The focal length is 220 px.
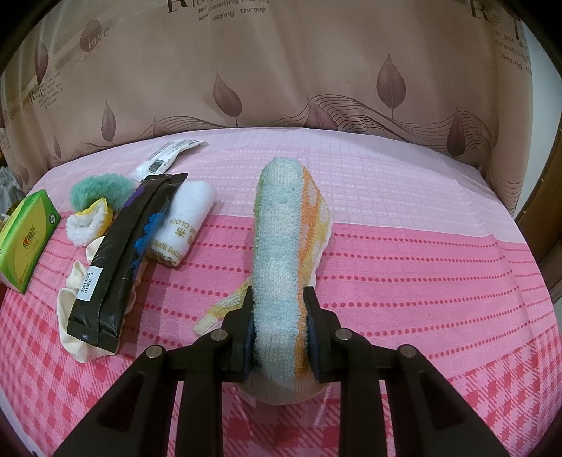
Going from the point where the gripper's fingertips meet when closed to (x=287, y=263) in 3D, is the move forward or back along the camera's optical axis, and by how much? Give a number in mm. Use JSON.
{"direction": "back", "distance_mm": 35}

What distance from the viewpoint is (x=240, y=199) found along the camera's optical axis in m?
0.202

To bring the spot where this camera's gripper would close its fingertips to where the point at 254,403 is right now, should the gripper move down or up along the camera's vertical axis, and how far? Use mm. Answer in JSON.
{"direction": "down", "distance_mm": 53}

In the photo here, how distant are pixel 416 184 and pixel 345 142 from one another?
4.79 inches

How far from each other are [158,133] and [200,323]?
37.8 centimetres

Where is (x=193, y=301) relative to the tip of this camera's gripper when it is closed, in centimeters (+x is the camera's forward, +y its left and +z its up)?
(0.5, 6.0, -0.6)

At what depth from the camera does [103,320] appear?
9.1 centimetres

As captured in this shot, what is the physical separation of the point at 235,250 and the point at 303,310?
8.8 cm

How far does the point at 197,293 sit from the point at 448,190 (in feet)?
1.027

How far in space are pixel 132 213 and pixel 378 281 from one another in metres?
0.189

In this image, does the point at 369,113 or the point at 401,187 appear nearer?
the point at 401,187

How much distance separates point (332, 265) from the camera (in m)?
0.153

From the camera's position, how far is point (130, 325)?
118mm

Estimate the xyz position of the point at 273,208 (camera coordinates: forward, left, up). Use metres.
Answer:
(0.103, 0.003, 0.014)

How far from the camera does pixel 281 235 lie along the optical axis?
9.8cm

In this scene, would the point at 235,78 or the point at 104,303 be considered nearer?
the point at 104,303

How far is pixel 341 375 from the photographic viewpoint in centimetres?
6.3

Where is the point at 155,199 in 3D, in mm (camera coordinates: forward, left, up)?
(151, 99, 31)

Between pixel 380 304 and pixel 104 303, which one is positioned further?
pixel 380 304

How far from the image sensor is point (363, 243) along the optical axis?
0.166 metres

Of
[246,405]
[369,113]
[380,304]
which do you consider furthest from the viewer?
[369,113]

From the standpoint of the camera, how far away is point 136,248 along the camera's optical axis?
12.2cm

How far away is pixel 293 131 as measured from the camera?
304 millimetres

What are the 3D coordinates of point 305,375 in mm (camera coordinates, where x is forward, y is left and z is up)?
(77, -10, -57)

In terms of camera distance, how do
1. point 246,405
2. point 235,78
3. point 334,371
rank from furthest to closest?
point 235,78 > point 246,405 > point 334,371

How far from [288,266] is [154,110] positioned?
15.55 inches

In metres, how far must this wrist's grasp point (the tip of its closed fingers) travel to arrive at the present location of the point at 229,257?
0.054
